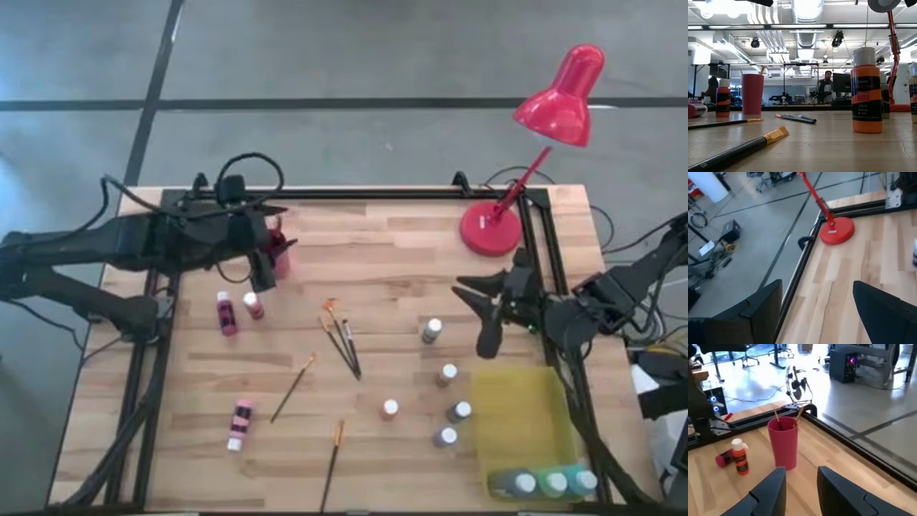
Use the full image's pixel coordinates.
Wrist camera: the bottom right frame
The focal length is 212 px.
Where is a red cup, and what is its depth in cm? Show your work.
Location: (784, 443)
Edge pixels: (780, 416), (791, 469)
Apparent span = √((791 − 780)² + (469 − 416)²) = 54 px
Actual span ≈ 14.5 cm
Distance from the camera = focal length × actual span / apparent span = 212 × 14.5 / 54 = 56.9 cm
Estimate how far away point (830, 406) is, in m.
2.975
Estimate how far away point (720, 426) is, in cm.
75.0
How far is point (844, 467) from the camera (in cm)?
57.1
